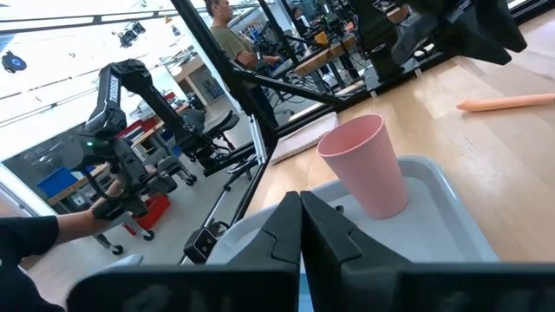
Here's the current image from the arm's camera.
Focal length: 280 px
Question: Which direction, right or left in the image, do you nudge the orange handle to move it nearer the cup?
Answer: left

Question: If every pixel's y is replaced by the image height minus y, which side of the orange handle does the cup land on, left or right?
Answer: left

